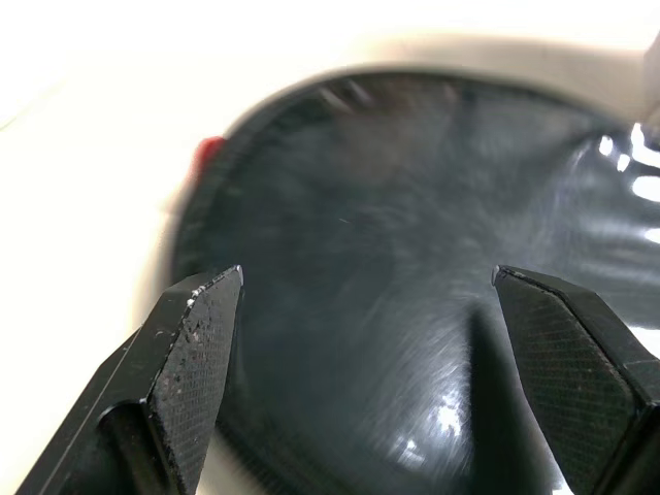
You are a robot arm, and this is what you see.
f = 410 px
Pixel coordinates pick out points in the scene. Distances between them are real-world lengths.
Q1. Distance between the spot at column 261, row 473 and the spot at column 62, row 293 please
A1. 7.8 cm

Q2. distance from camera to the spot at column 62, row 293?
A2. 11.5 cm

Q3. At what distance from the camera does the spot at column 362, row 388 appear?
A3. 9.6 cm

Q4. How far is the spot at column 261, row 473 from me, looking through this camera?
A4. 8.3 cm

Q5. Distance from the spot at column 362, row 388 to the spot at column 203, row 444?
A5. 3.8 cm

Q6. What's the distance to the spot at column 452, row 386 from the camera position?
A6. 10.0 cm

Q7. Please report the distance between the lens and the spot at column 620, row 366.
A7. 6.0 cm

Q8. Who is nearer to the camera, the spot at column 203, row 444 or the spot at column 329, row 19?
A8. the spot at column 203, row 444

